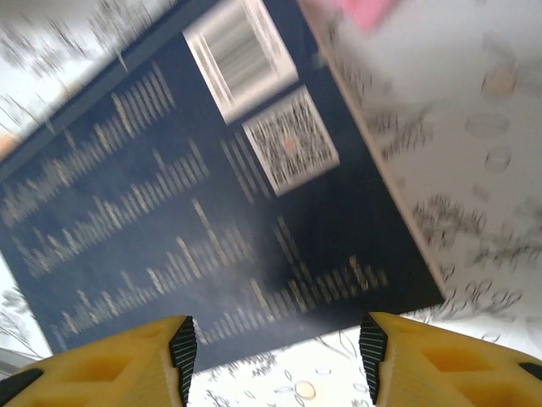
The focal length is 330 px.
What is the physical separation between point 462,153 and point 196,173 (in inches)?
3.55

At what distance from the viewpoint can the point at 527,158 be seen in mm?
99

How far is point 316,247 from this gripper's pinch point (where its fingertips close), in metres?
0.031

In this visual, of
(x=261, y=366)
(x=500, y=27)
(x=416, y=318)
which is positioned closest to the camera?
(x=500, y=27)

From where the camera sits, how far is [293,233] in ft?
0.372

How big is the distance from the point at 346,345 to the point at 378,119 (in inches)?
3.42

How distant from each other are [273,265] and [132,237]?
62 millimetres

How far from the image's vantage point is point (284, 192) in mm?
112

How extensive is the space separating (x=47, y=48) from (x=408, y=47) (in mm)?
153

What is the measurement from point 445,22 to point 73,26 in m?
0.146

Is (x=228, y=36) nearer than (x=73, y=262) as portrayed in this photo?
Yes

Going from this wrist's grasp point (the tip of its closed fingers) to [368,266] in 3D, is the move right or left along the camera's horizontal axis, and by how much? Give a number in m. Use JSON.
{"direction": "right", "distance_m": 0.029}

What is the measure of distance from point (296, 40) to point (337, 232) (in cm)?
6.2

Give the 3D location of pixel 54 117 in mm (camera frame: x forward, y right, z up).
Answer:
(142, -95, 37)

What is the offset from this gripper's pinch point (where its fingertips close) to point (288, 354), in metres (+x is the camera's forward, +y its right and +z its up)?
(0.047, 0.005, -0.029)

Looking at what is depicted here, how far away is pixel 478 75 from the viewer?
99 millimetres

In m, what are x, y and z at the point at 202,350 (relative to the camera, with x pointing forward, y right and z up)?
(0.131, -0.028, -0.059)

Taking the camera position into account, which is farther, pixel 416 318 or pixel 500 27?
pixel 416 318

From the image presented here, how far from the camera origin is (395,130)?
0.359 ft

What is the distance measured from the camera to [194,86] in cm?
11.7

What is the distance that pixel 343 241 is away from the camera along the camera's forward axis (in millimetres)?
108

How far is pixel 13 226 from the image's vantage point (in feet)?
0.529

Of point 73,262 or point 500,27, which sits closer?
point 500,27

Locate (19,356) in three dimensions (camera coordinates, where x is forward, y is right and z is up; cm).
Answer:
(20.1, -15.6, -9.4)

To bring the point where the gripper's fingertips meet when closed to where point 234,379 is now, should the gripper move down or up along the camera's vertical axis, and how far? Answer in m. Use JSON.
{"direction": "down", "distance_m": 0.046}

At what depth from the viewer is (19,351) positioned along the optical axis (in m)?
0.200

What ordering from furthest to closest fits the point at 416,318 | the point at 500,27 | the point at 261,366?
the point at 261,366 → the point at 416,318 → the point at 500,27
